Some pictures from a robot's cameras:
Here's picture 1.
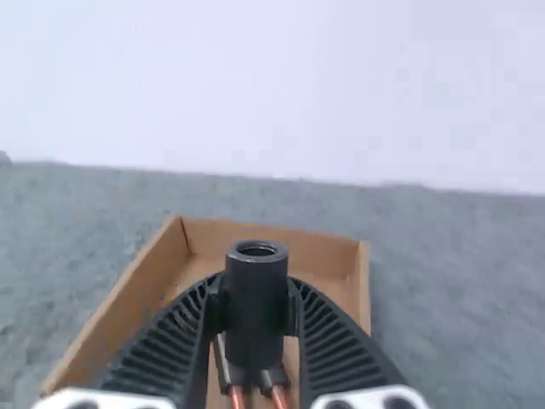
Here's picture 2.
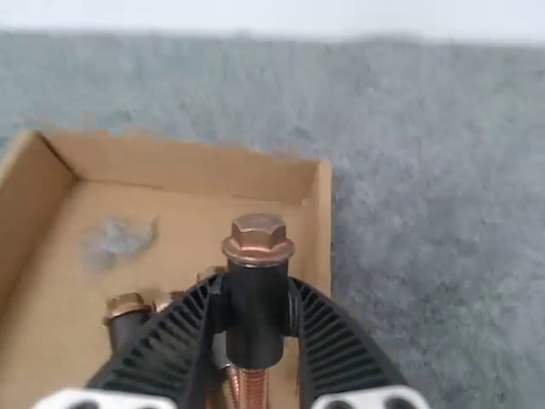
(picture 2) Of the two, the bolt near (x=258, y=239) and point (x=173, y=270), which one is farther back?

Point (x=173, y=270)

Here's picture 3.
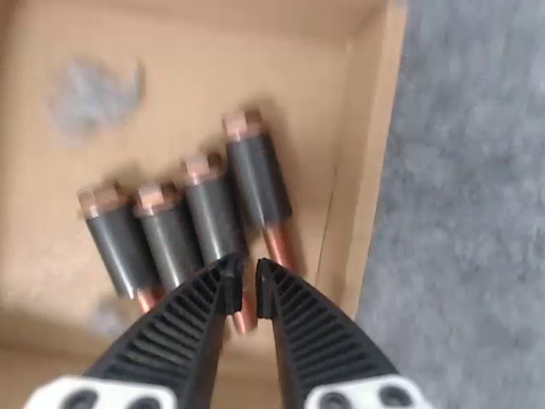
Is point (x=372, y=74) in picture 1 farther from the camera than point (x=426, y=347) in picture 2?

Yes

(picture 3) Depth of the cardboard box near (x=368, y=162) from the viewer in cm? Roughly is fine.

14 centimeters

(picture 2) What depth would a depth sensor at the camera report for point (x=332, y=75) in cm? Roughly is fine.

29 centimeters

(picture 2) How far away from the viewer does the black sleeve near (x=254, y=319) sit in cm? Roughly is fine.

11 centimeters

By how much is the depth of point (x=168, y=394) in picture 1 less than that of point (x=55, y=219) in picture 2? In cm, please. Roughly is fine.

14 centimeters

